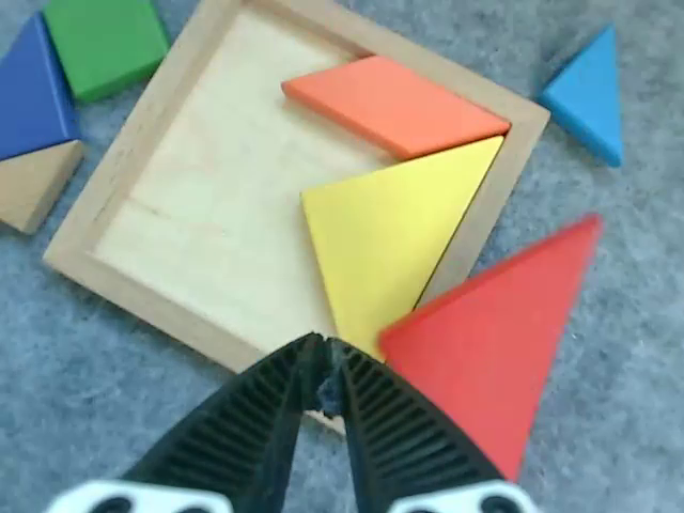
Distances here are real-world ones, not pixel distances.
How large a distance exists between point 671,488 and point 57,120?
0.254 metres

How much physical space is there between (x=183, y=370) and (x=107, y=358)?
0.027 meters

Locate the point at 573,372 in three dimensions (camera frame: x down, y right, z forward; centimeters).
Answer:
(4.3, 8.3, 17.1)

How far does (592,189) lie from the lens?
0.182 m

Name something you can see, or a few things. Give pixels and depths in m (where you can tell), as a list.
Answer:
- orange parallelogram (390, 102): 0.182 m
- light-blue triangle (588, 90): 0.180 m
- red triangle (497, 322)
- yellow triangle (390, 229): 0.175 m

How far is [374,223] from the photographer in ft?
0.576

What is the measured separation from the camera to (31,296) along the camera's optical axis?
0.175 meters

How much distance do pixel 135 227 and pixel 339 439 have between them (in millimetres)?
105

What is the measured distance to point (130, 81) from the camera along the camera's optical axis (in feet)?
0.623

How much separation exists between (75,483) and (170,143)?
4.85 inches

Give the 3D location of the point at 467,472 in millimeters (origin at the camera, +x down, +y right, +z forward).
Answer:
(37, 22, 82)

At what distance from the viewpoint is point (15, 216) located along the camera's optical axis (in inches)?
6.99

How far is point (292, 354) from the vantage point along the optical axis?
0.116 m

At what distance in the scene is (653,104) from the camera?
0.188 meters

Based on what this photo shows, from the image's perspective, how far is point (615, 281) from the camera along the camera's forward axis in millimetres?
176
